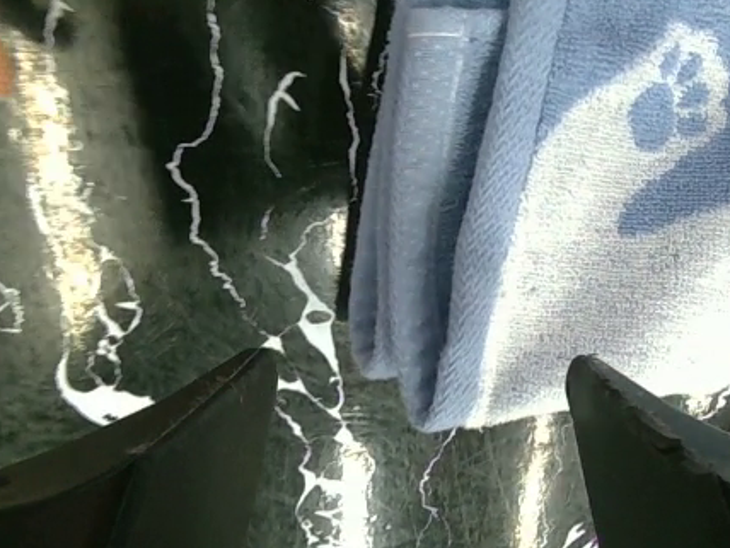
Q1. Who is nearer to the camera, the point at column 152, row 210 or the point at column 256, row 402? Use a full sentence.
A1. The nearer to the camera, of the point at column 152, row 210 and the point at column 256, row 402, is the point at column 256, row 402.

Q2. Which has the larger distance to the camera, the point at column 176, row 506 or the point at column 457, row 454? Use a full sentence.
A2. When the point at column 176, row 506 and the point at column 457, row 454 are compared by camera distance, the farther is the point at column 457, row 454.

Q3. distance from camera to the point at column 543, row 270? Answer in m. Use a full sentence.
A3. From the lens, the point at column 543, row 270 is about 0.181 m away.

